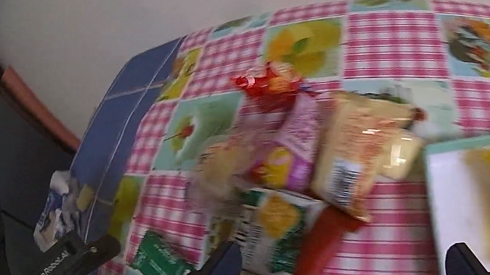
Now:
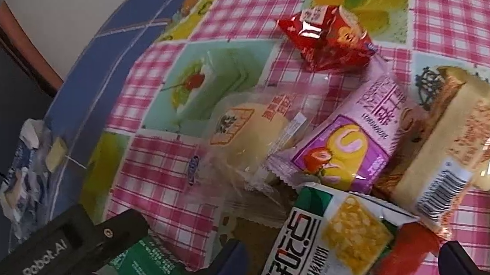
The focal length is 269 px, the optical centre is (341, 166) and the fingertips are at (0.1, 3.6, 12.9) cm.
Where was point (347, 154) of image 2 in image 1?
[278, 166]
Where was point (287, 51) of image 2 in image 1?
[250, 99]
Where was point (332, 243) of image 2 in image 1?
[263, 222]
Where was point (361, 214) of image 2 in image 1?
[280, 202]
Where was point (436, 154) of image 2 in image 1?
[329, 155]
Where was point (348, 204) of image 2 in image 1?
[275, 197]
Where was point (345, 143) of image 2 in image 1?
[277, 159]
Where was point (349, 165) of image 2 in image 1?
[280, 174]
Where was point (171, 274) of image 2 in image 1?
[176, 264]
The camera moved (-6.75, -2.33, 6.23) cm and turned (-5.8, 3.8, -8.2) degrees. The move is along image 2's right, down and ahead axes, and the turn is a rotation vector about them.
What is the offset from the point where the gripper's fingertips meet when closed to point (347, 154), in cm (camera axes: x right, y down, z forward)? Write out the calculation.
Same point in image 1: (278, 166)
Lens distortion: small
Without the rotation = (278, 166) rotated by (5.8, -3.8, 8.2) degrees = (261, 128)
Disparity in x = 261 - 347 = -86 px
Pixels from centre = 261 - 341 = -80 px
Depth = (focal length · move right - pixels from centre · move ahead) / disparity = (269 · (-6.75) - (-80) · 6.23) / (-86) = (-1815.75 - (-498.4)) / (-86) = -1317.35 / (-86) = 15.3 cm
Right of the camera = (x - centre x) · depth / focal length = (347 - 341) · 15.3 / 269 = 0.3 cm
Down from the camera = (y - centre y) · depth / focal length = (154 - 166) · 15.3 / 269 = -0.7 cm
Offset = (right, down, depth) - fingertips = (0.3, -0.7, 15.3) - (0.1, 3.6, 12.9) = (0.2, -4.3, 2.4) cm
Between the fingers? no
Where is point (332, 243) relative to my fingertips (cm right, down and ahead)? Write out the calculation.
Same point in image 1: (263, 222)
Lens distortion: small
Without the rotation = (263, 222) rotated by (5.8, -3.8, 8.2) degrees = (239, 182)
Disparity in x = 239 - 332 = -93 px
Pixels from centre = 239 - 341 = -102 px
Depth = (focal length · move right - pixels from centre · move ahead) / disparity = (269 · (-6.75) - (-102) · 6.23) / (-93) = (-1815.75 - (-635.46)) / (-93) = -1180.29 / (-93) = 12.7 cm
Right of the camera = (x - centre x) · depth / focal length = (332 - 341) · 12.7 / 269 = -0.4 cm
Down from the camera = (y - centre y) · depth / focal length = (243 - 166) · 12.7 / 269 = 3.6 cm
Offset = (right, down, depth) - fingertips = (-0.4, 3.6, 12.7) - (0.1, 3.6, 12.9) = (-0.5, 0.0, -0.2) cm
Between the fingers? yes
